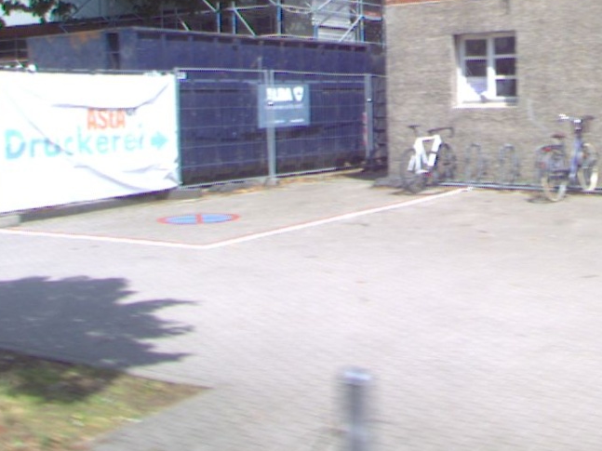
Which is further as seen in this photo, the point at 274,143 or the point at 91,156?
the point at 274,143

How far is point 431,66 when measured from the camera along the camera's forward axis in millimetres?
15253

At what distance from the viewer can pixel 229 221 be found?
11.7 meters

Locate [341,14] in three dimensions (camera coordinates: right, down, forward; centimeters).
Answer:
(159, -780, 3468)

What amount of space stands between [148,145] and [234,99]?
8.32ft

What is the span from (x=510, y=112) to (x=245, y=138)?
5029 millimetres

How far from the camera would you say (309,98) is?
18.4 meters

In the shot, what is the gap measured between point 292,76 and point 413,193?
4937 millimetres

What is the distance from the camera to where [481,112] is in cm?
1474

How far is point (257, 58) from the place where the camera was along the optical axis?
17.1 metres

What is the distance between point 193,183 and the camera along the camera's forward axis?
55.7ft

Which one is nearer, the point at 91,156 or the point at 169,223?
the point at 169,223

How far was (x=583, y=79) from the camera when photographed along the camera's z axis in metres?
13.6

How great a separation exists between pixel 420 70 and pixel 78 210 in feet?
19.4

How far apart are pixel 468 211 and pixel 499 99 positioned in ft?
11.7

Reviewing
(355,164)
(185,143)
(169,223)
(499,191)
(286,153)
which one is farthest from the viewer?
(355,164)

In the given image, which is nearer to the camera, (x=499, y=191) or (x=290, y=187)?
(x=499, y=191)

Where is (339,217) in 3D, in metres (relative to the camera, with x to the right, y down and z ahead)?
(0.50, -0.11, 11.81)

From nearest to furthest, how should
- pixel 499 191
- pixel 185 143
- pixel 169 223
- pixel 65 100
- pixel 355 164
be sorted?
pixel 169 223, pixel 65 100, pixel 499 191, pixel 185 143, pixel 355 164

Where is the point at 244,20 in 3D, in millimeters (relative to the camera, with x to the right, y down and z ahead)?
(-1985, -7027, 32593)

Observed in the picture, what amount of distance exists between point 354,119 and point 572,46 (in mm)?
6875

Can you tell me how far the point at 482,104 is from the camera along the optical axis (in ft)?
49.0

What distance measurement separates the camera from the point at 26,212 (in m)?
13.8
